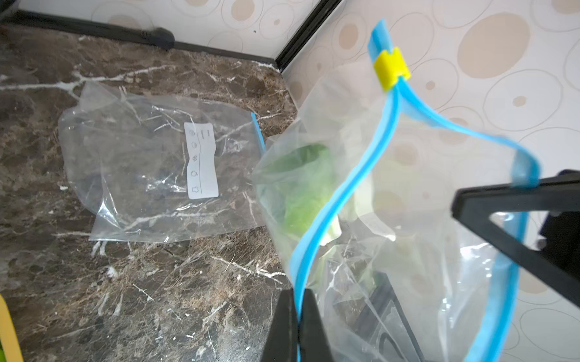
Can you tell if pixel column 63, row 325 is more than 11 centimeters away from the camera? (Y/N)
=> Y
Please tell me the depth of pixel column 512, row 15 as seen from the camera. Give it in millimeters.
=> approx. 384 millimeters
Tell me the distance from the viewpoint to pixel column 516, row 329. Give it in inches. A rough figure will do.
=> approx. 19 inches
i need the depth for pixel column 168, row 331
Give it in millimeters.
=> approx. 313 millimeters
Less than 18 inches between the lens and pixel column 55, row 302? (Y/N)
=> Y
